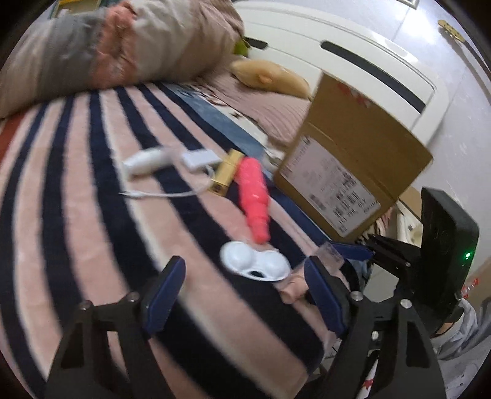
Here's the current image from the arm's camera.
Which way, right or left, is the wrong direction to pan the camera to centre the cardboard box at column 350, row 161?
left
Would the centre of the photo get closer to the cardboard box at column 350, row 161 if the cardboard box at column 350, row 161 were nudged slightly leftward?
yes
